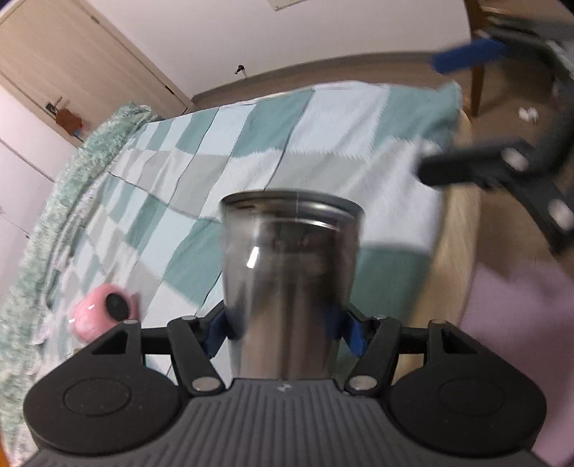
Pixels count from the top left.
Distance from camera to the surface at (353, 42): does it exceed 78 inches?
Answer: no
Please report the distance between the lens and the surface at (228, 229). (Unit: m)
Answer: 0.103 metres
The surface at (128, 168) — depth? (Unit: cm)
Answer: 60.7 centimetres
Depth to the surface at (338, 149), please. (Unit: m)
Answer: 0.236 metres
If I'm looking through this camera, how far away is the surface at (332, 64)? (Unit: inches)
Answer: 48.1 inches
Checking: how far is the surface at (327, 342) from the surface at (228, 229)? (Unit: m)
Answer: 0.060 metres
